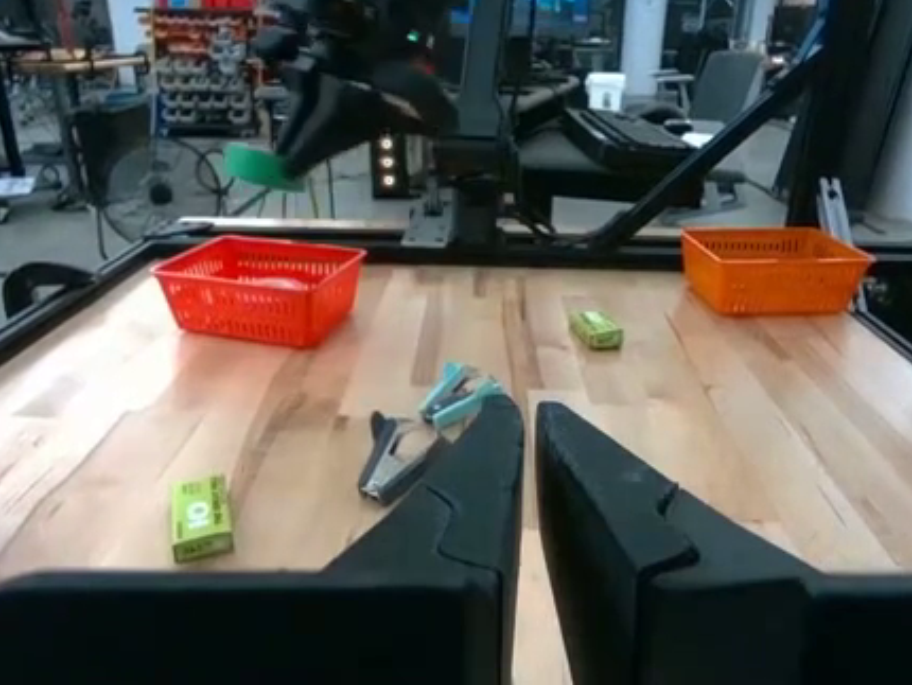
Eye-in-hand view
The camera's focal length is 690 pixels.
Judging by eye, the yellow-green staple box at x=202, y=518 is 0.341 m from the camera.
To fit around the yellow-green staple box at x=202, y=518, the fingers should spread 0.030 m.
